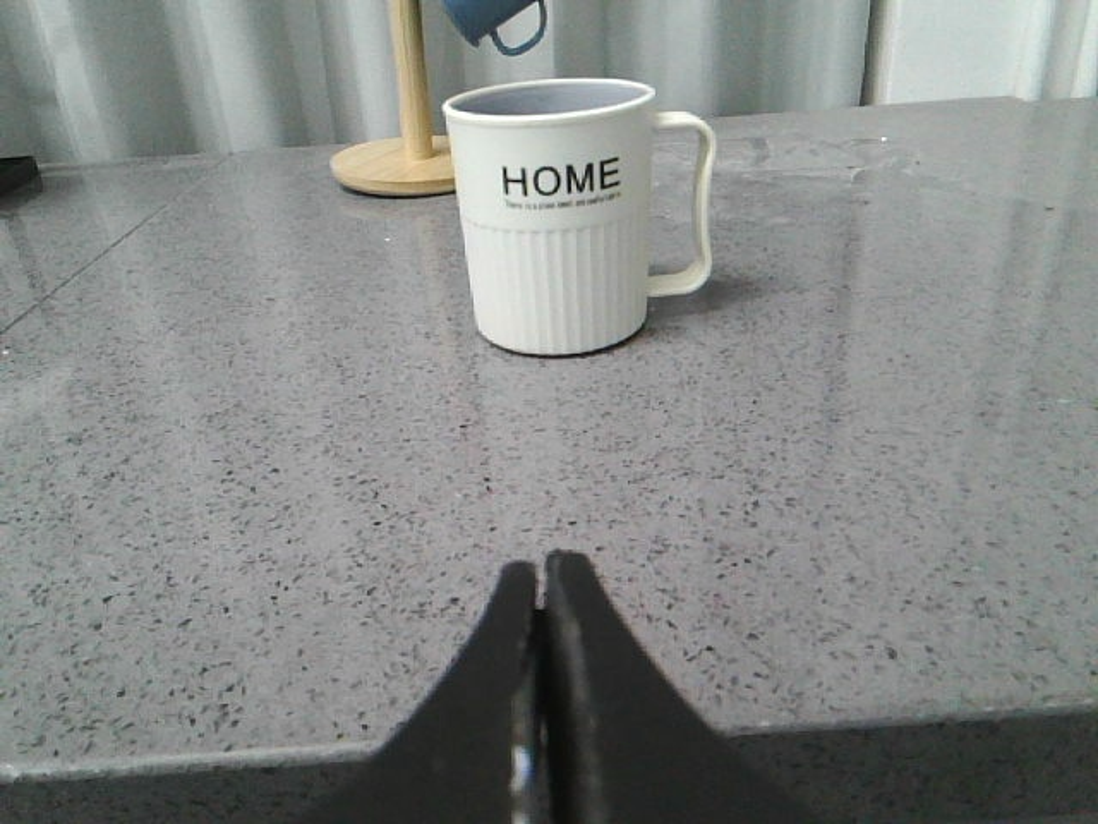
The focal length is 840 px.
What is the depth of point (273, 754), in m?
0.18
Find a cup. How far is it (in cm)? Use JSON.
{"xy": [551, 153], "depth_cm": 30.2}
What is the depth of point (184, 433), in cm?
30.9
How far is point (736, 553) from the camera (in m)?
0.23
